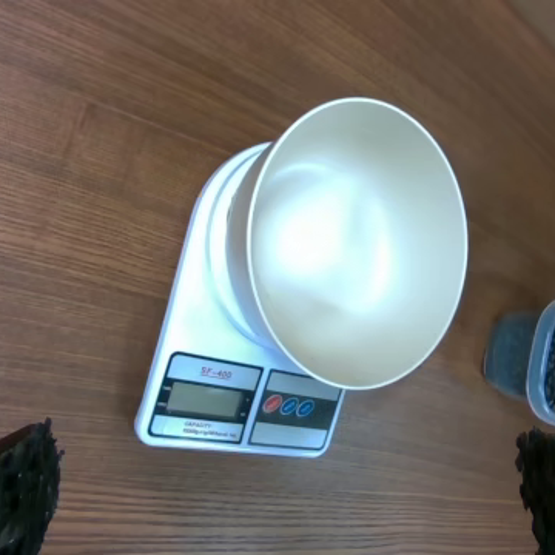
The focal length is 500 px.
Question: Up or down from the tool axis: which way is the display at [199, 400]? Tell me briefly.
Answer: Move down.

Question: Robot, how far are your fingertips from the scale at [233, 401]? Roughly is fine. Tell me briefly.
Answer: 25 cm in a straight line.

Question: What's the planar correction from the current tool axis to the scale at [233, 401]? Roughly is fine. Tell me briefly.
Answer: The gripper should go 5 cm left and 15 cm down.

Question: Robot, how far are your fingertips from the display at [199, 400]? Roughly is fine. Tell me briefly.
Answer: 24 cm in a straight line.

